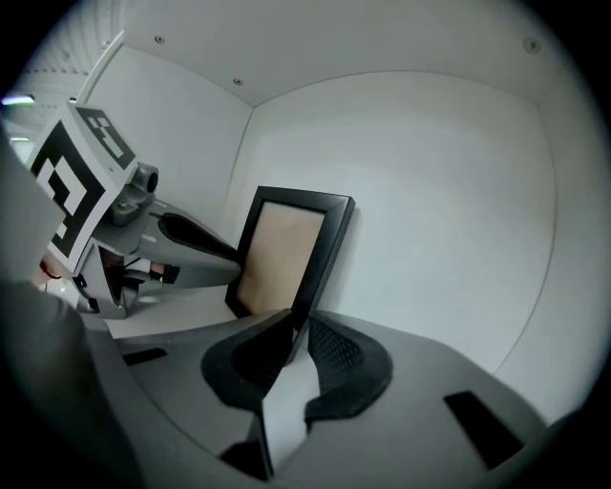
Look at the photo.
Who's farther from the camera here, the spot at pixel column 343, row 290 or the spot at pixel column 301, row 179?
The spot at pixel column 301, row 179.
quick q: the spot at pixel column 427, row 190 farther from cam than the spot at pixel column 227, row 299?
No.
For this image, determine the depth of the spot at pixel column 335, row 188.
11.7 centimetres.
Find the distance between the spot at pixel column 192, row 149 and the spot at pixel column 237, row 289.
20.6 centimetres.
